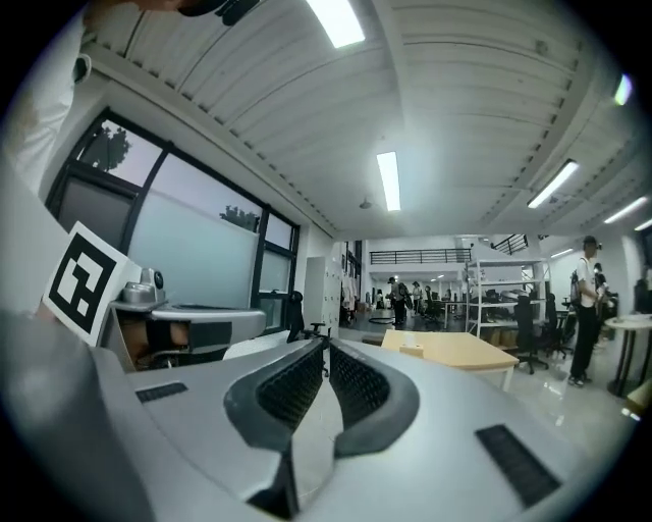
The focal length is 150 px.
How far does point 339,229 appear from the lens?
3.98m

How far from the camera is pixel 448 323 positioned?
3.74m

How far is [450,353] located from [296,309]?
6.182 feet

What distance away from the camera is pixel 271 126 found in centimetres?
128.9

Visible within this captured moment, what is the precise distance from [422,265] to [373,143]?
5.77m

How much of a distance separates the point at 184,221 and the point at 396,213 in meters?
3.46

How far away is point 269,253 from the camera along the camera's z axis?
2504 millimetres

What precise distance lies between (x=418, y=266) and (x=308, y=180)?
5688mm

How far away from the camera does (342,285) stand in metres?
3.97

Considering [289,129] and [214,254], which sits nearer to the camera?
[289,129]

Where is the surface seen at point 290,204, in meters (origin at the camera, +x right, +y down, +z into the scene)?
(-0.580, -0.965, 2.418)

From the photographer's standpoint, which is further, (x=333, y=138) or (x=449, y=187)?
(x=449, y=187)

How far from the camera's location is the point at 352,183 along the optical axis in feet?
7.15

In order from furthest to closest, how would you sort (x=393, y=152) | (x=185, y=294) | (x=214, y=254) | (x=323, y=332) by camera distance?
(x=323, y=332) > (x=214, y=254) > (x=185, y=294) > (x=393, y=152)

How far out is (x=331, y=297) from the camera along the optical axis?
9.611 feet

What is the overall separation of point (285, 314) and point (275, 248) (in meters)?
1.27

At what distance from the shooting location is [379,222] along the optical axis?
3.37 metres

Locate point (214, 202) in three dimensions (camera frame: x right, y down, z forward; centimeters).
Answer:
(-145.2, -78.9, 167.8)

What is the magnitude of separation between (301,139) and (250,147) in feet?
2.17

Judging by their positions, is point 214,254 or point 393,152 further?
point 214,254

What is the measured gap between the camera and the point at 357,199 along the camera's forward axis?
259.0 cm

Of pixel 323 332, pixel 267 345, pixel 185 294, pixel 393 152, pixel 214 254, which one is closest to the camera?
pixel 393 152

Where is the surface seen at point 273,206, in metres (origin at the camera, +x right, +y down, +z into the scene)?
(-0.896, -0.964, 2.471)
